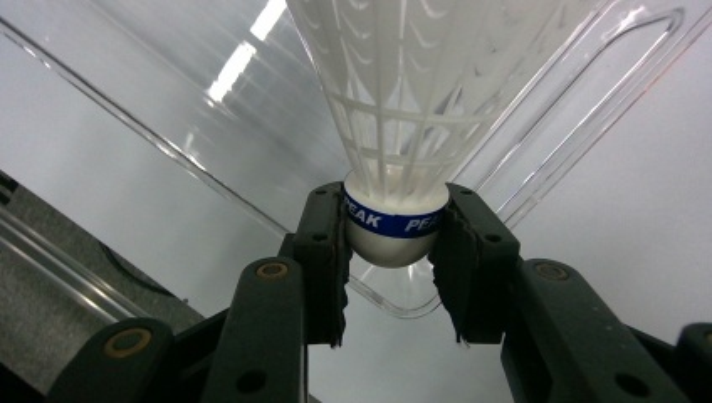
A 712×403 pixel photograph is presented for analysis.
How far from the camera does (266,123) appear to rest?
0.572 feet

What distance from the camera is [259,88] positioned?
17.1 centimetres

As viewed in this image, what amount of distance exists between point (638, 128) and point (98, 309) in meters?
1.02

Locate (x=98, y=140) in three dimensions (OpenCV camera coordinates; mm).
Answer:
(-128, -31, 179)

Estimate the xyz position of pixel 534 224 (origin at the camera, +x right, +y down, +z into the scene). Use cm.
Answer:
(9.0, 1.1, 18.4)

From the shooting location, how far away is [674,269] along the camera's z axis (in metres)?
0.19

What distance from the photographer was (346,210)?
96 millimetres

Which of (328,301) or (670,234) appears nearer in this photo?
(328,301)

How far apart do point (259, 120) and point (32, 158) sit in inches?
4.64

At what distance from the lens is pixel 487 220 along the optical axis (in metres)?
0.09

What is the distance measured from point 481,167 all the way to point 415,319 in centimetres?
8.8

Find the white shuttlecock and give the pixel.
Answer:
(395,126)

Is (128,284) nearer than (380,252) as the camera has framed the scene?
No

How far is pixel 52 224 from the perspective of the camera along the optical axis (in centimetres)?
78.1

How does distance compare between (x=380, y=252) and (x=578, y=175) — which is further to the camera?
(x=578, y=175)

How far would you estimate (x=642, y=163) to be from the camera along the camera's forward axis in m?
0.17

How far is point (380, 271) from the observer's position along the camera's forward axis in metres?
0.19

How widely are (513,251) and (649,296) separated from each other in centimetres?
17.3
